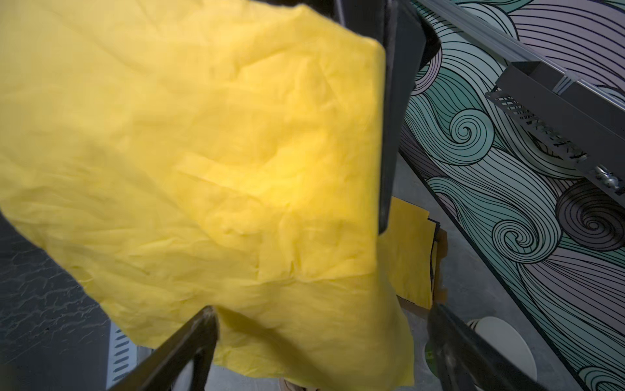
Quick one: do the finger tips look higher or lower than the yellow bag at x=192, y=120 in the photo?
In the photo, the finger tips appear lower than the yellow bag at x=192, y=120.

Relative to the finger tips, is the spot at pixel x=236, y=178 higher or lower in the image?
In the image, the spot at pixel x=236, y=178 appears higher than the finger tips.

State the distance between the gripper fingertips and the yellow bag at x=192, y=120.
About 8.5 cm from the yellow bag at x=192, y=120.

